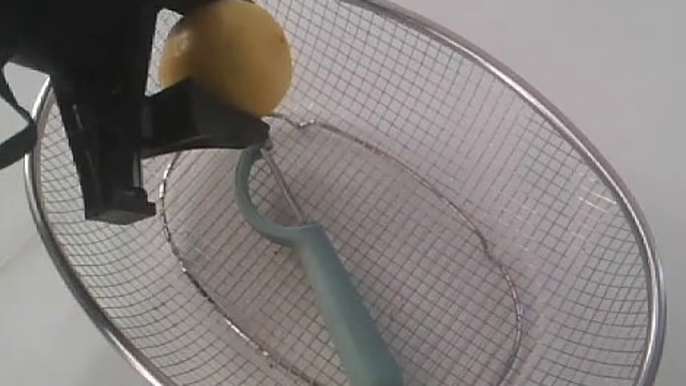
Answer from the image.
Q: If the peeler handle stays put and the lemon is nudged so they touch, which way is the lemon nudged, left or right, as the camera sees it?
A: right
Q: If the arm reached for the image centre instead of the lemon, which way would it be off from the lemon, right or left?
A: right
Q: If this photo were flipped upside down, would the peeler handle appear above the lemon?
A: yes
